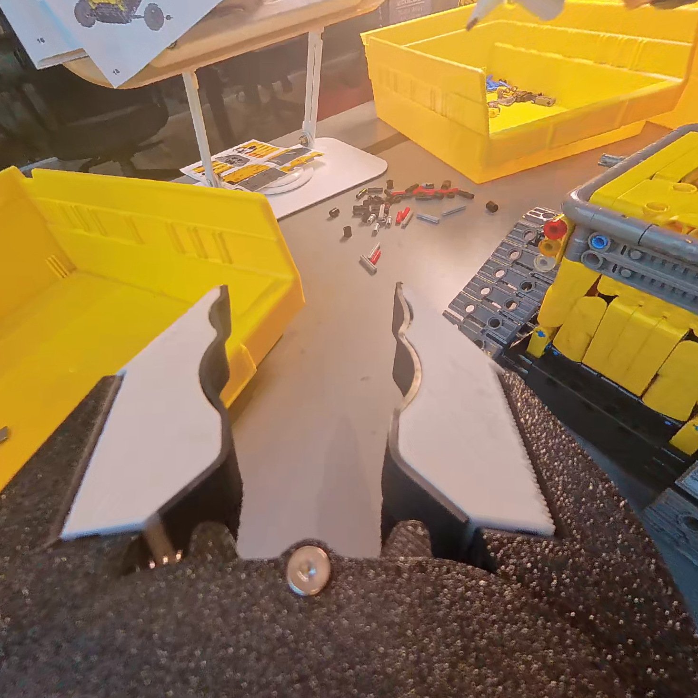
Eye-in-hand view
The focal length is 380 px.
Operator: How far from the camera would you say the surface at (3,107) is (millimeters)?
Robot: 1663 mm
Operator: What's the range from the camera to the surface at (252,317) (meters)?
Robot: 0.220 m
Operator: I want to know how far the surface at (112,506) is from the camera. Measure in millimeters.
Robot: 62 mm
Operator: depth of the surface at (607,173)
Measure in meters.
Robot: 0.158 m
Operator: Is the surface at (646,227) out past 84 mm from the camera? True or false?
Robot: True
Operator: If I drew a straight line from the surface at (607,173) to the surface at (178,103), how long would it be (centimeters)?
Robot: 295.3 cm
